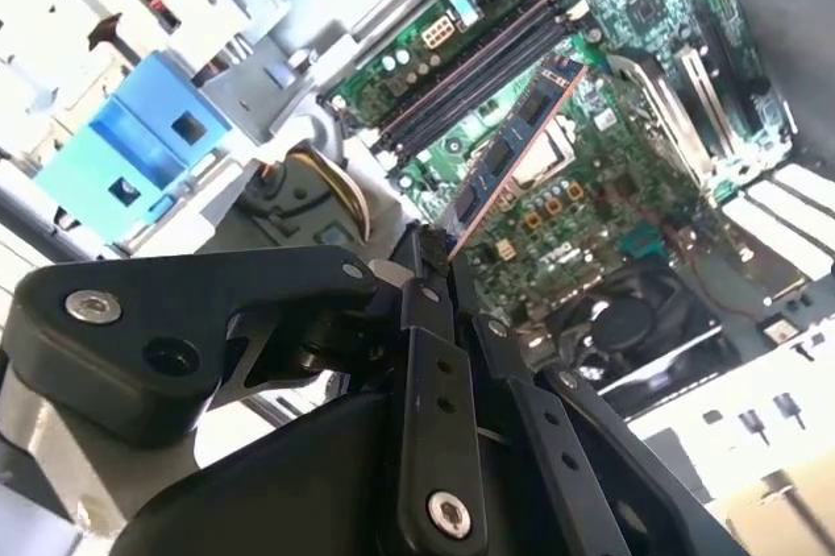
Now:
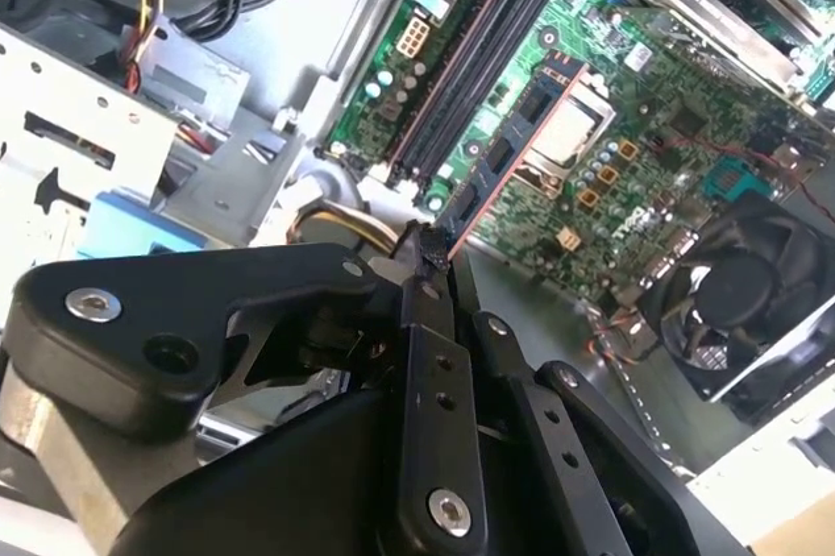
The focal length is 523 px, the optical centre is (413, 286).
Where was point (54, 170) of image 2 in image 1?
[117, 15]
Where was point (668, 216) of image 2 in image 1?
[588, 257]
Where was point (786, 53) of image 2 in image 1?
[710, 156]
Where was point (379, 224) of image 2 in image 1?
[351, 183]
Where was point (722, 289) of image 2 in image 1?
[614, 321]
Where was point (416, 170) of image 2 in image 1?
[400, 146]
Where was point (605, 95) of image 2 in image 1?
[571, 140]
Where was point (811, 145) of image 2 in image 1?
[706, 234]
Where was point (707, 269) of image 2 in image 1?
[606, 305]
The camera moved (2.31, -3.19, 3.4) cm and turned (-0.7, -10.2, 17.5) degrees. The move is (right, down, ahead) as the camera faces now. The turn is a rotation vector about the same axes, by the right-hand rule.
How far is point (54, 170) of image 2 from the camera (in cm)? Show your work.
In image 1: (117, 15)
Lens distortion: small
With the camera's turn undone = (117, 15) rotated by (0.7, 10.2, -17.5) degrees = (167, 111)
Parallax in x = 167 − 54 = 113 px
Pixels from centre = 167 − 413 = -246 px
Depth = (focal length × move right − pixels from centre × move ahead) / parallax = (523 × 2.31 − (-246) × 3.4) / 113 = (1208.13 − (-836.4)) / 113 = 2044.53 / 113 = 18.1 cm
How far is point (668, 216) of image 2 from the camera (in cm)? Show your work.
In image 1: (588, 257)
Lens distortion: small
With the camera's turn undone = (588, 257) rotated by (0.7, 10.2, -17.5) degrees = (678, 178)
Parallax in y = 178 − 216 = -38 px
Pixels from centre = 178 − 286 = -108 px
Depth = (focal length × move down − pixels from centre × move ahead) / parallax = (523 × (-3.19) − (-108) × 3.4) / (-38) = (-1668.37 − (-367.2)) / (-38) = -1301.17 / (-38) = 34.2 cm
